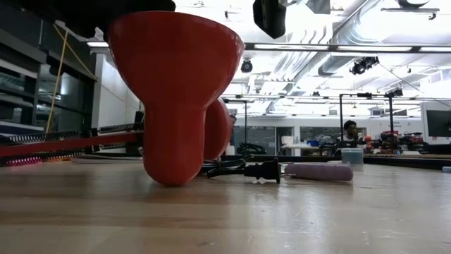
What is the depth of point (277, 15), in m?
0.273
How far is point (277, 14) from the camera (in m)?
0.272
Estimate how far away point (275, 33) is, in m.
0.290
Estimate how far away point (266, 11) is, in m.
0.293
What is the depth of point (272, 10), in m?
0.295
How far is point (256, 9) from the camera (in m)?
0.317
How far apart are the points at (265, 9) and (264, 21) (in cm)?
1.8
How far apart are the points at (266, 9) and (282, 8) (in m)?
0.029
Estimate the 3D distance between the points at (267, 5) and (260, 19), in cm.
3.3
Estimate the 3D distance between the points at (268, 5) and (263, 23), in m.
0.024
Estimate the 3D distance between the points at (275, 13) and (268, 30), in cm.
3.3
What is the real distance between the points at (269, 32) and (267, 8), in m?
0.029
